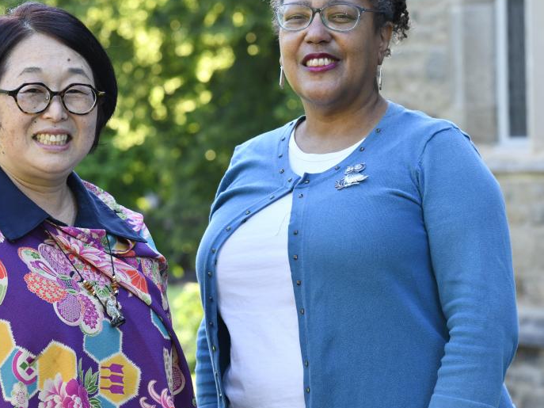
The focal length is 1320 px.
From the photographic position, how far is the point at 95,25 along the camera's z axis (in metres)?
18.8

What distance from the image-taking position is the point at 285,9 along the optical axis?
299 cm

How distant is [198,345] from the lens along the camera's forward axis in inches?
129

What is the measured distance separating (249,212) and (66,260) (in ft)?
1.52

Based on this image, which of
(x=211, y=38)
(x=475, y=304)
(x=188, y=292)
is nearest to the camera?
(x=475, y=304)

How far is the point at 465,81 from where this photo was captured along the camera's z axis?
34.3 feet

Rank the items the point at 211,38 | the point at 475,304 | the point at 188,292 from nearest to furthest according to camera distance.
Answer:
1. the point at 475,304
2. the point at 188,292
3. the point at 211,38

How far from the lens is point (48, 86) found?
2.77m

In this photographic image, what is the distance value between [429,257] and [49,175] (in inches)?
32.4

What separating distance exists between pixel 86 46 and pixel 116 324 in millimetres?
606

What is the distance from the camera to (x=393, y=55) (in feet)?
36.1

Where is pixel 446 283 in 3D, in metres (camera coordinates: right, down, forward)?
(0.35, 0.16, 2.71)

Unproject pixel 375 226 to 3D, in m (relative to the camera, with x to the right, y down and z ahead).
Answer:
(0.21, 0.05, 2.74)

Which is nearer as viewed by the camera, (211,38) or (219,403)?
(219,403)

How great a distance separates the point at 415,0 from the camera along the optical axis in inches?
423

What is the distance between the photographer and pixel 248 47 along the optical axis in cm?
1915

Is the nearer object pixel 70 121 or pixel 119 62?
pixel 70 121

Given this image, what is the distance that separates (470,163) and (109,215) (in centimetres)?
82

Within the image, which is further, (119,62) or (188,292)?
(119,62)

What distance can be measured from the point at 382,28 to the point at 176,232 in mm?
16018

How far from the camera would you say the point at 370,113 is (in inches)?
118

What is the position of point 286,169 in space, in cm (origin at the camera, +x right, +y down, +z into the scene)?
(3, -8, 304)

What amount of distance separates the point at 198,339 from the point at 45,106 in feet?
2.61
